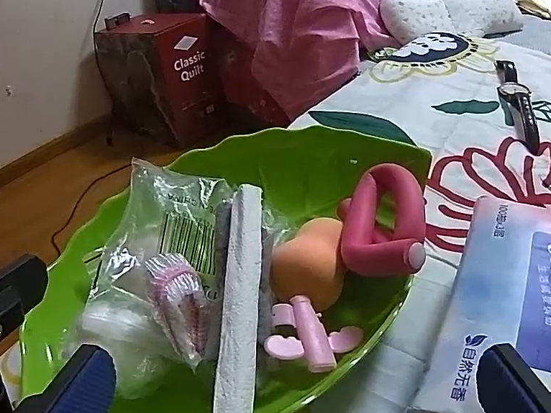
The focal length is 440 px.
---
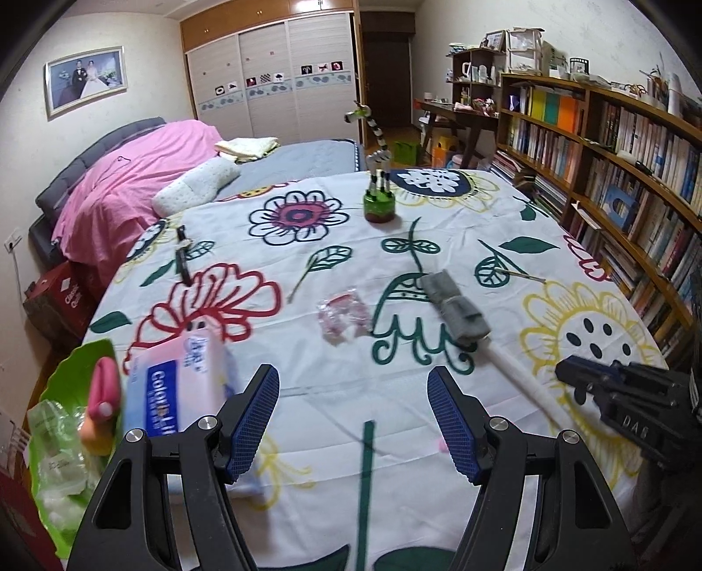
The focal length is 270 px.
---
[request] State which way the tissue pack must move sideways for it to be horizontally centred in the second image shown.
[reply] Right.
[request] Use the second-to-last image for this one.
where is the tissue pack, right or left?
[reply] Right.
